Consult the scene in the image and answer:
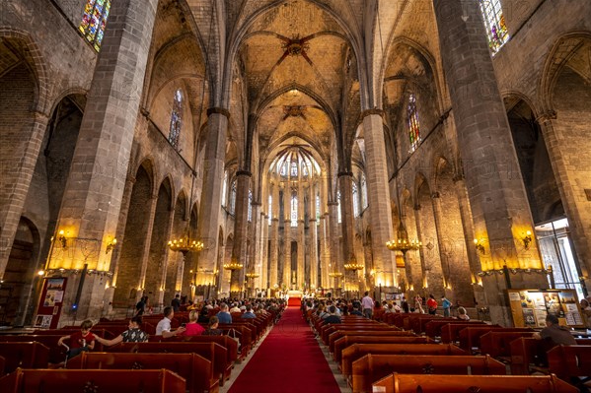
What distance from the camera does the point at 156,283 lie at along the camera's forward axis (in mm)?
19427

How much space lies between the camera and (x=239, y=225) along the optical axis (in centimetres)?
2415

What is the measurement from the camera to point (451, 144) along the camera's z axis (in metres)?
17.0

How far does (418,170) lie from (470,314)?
378 inches

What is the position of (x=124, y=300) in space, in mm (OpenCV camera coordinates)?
(-9547, 5848, 17476)

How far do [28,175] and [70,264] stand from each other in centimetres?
524

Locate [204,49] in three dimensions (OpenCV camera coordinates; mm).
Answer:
(-5142, -8324, 17666)

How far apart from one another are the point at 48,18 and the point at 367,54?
15155 mm

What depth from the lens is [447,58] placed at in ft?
29.7

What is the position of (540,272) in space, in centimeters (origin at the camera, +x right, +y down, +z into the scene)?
(551, 171, 703)

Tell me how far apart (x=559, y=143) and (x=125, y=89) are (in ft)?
47.5

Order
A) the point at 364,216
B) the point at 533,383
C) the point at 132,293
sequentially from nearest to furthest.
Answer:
1. the point at 533,383
2. the point at 132,293
3. the point at 364,216

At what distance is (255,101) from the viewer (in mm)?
27867

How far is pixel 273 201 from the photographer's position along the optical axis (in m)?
42.3

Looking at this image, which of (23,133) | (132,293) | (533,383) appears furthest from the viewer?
(132,293)

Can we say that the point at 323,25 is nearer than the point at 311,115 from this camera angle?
Yes

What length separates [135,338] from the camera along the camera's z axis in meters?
4.75

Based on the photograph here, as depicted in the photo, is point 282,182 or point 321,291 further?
point 282,182

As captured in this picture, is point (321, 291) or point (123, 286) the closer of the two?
point (123, 286)

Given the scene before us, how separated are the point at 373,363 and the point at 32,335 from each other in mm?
5125

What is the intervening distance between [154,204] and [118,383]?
1729 centimetres

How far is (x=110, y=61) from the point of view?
792 centimetres

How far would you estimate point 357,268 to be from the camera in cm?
2183
